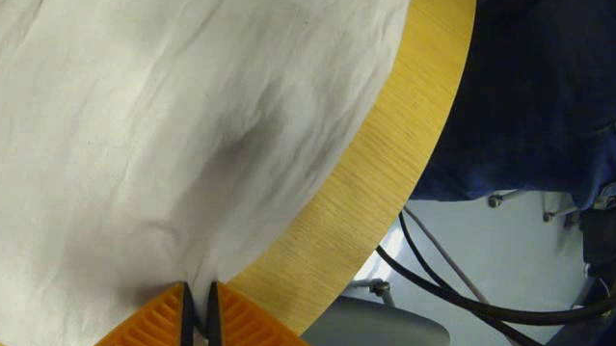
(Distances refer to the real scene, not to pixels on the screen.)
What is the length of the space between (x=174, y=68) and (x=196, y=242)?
0.092 m

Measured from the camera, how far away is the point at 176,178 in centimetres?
12.7

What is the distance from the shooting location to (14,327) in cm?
10.1

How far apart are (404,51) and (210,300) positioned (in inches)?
6.88

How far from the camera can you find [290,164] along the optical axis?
141 millimetres

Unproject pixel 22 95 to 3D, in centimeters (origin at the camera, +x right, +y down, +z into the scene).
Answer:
(-14.0, -4.6, 10.1)

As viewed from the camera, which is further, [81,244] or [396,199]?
[396,199]

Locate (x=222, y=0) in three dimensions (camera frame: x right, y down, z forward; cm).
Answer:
(-3.6, -9.8, 12.8)

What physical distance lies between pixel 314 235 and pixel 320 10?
0.129m

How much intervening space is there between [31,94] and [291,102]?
0.133m

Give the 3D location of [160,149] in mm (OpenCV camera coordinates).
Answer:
(-64, -12, 124)

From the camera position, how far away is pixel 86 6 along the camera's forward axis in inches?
4.29

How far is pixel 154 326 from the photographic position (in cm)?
9.2

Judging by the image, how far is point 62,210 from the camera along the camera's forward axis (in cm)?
11.1

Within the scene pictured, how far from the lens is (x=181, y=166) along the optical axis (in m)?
0.127

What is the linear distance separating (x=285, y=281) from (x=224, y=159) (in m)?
0.074

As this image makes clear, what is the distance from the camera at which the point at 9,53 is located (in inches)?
3.82

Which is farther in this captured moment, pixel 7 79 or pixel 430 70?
pixel 430 70

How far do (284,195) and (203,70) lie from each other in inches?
2.94

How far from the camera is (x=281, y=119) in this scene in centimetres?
13.7

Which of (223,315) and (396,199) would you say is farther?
(396,199)
